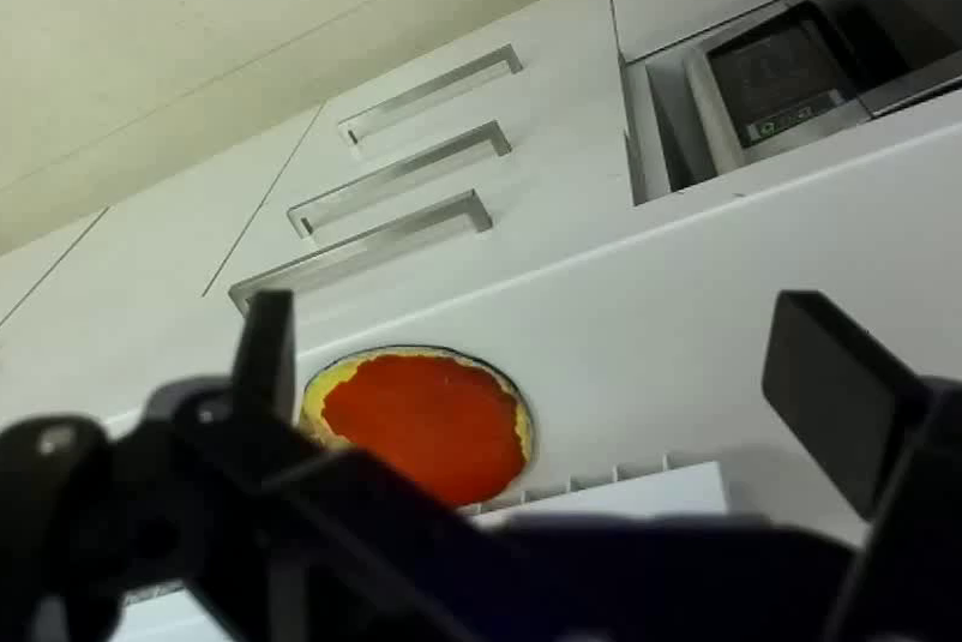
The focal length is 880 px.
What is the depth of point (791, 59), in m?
0.733
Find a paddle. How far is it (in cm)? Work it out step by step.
Position in the image: (425, 425)
Edges: (328, 365), (529, 463)
Size in pixels = sqrt((529 - 328)^2 + (463 - 365)^2) = 224 px
Physical size ≈ 16.2 cm
Depth = focal length * physical size / size in pixels = 880 * 16.2 / 224 = 63.6 cm
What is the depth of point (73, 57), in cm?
159.7
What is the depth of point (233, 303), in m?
0.796
